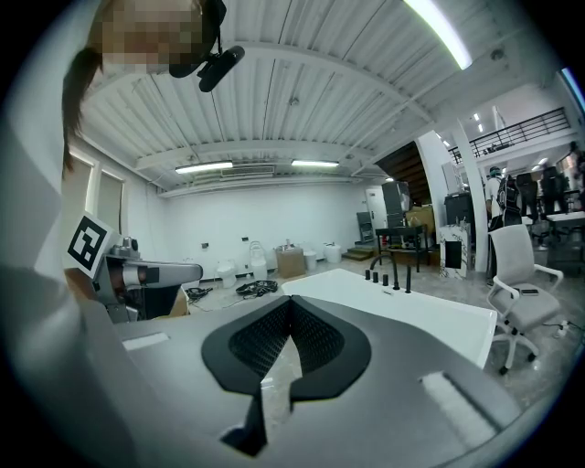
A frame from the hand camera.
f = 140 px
(1) Range to the spot at (227, 281)?
Solution: It's roughly 2.87 m from the lens.
(2) Range to the spot at (296, 210)?
Solution: It's roughly 4.04 m from the lens.
(3) Range to the spot at (264, 113)?
Solution: It's roughly 1.68 m from the lens.
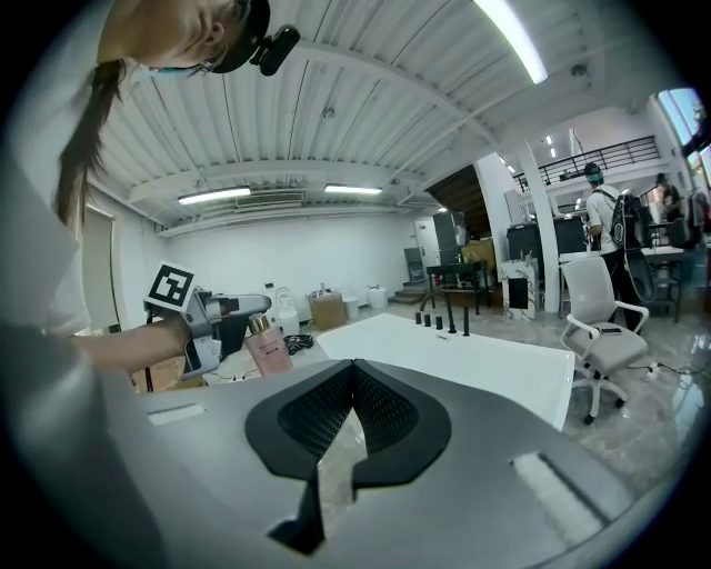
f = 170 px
(4) Range to the spot at (242, 370)?
Solution: It's roughly 1.81 m from the lens.
(5) Range to the spot at (442, 302)?
Solution: It's roughly 3.34 m from the lens.
(6) Range to the spot at (321, 279)?
Solution: It's roughly 3.85 m from the lens.
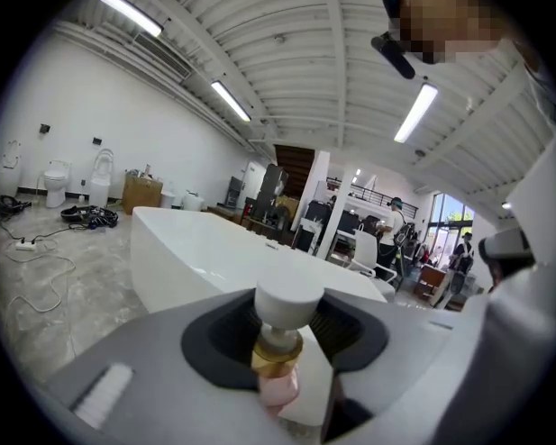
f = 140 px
(7) Range to the spot at (191, 161)?
Solution: It's roughly 2.96 m from the lens.
(8) Range to the spot at (250, 125)?
Solution: It's roughly 3.08 m from the lens.
(9) Range to the spot at (168, 200)?
Solution: It's roughly 2.33 m from the lens.
